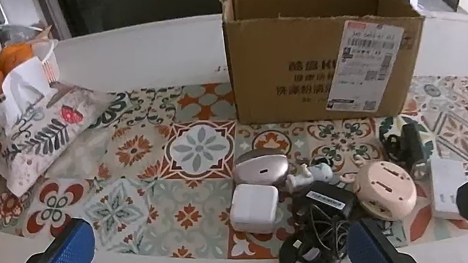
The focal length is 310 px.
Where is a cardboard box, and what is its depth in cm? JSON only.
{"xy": [294, 36], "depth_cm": 30.7}
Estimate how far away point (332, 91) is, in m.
0.35
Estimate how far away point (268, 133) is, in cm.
39.6
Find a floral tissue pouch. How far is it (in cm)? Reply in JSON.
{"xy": [19, 153], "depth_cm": 36.1}
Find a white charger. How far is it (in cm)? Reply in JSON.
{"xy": [253, 212], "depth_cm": 28.5}
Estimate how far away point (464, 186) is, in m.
0.11
